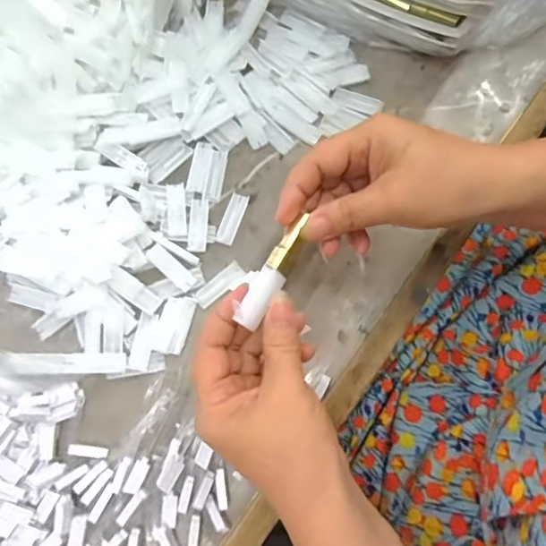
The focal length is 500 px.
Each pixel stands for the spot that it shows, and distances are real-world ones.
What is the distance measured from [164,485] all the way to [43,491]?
84 millimetres

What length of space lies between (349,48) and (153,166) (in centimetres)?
18.9

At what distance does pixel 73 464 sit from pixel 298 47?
35.9cm

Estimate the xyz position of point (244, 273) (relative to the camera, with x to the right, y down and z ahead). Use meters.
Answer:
(-0.021, 0.000, 0.381)

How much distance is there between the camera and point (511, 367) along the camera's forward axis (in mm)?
354

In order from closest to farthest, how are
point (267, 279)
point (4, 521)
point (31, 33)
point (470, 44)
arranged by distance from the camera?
point (267, 279)
point (4, 521)
point (31, 33)
point (470, 44)

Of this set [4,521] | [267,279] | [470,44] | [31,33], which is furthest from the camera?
[470,44]

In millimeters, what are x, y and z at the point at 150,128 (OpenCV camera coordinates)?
(-97, -114, 396)

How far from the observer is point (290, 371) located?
0.26m

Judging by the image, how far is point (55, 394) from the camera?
0.35 metres

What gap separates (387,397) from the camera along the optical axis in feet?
1.40

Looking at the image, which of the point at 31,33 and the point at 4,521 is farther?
the point at 31,33

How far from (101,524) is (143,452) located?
52 millimetres

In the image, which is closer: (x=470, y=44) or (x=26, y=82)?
(x=26, y=82)

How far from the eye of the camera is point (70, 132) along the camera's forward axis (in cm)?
37.9

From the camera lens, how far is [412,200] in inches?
10.60

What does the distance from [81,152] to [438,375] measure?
332mm

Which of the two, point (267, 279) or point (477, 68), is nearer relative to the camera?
point (267, 279)

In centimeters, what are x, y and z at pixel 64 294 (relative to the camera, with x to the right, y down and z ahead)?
(-14.9, 1.5, 36.0)

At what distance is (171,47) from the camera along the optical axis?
1.306 ft

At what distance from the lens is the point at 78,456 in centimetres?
34.6

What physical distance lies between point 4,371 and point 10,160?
154 millimetres

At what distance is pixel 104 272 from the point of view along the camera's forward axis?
13.84 inches
